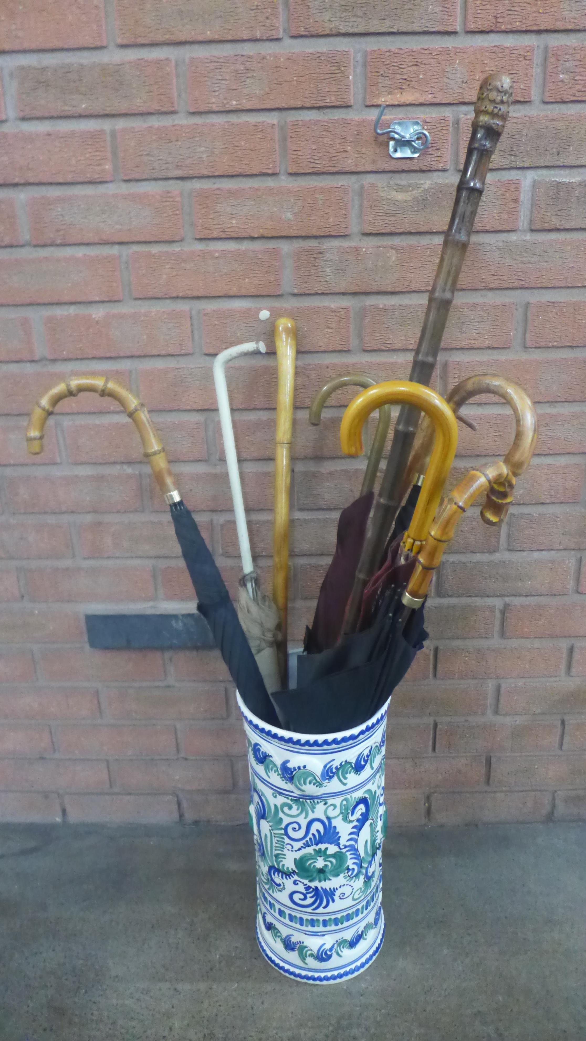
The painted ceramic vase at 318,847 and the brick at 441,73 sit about 1.07 meters from each other.
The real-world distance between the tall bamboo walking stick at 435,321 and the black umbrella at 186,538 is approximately 0.43 meters.
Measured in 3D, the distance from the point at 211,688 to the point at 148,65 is 0.95 meters.
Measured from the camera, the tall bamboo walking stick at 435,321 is 1.24 meters away.
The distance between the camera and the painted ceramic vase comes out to 1.37 meters.
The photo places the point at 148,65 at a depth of 1.34 meters.
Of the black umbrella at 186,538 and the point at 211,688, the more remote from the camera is the point at 211,688.
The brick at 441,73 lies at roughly 1.34 meters from the camera.
